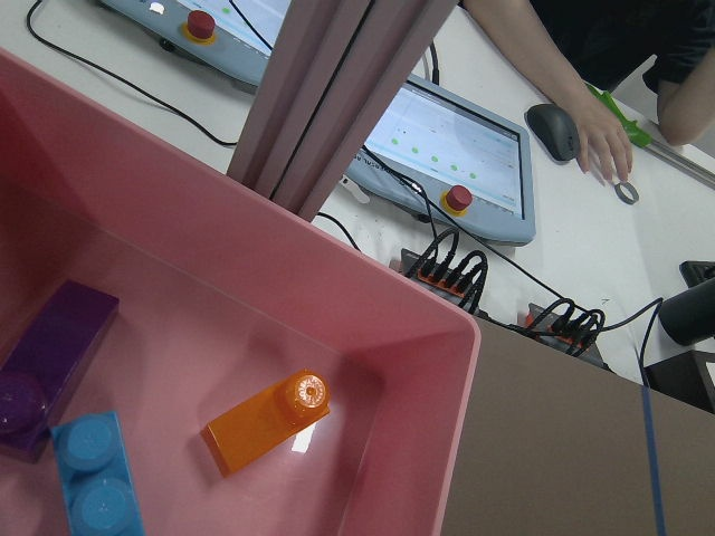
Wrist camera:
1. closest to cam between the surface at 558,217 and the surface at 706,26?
The surface at 558,217
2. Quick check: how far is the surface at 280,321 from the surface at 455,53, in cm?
Approximately 66.2 centimeters
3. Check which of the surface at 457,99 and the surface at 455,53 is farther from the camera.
The surface at 455,53
